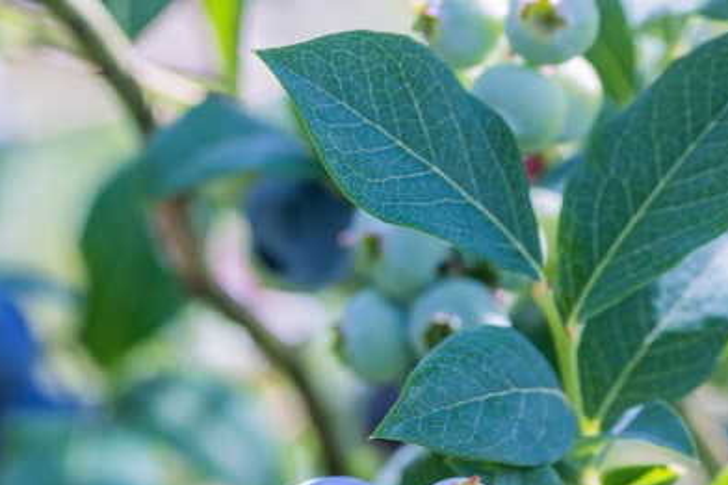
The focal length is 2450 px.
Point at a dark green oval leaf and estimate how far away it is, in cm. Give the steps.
Pixel: (413, 144)
Edges: (290, 47), (539, 251)
Apparent size = √((539 − 290)² + (251 − 47)²) = 322 px
Real size ≈ 3.5 cm
Distance from the camera = focal length × real size / apparent size = 2450 × 3.5 / 322 = 26.6 cm
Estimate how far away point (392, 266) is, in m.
0.31
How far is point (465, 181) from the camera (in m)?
0.27
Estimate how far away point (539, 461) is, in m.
0.26
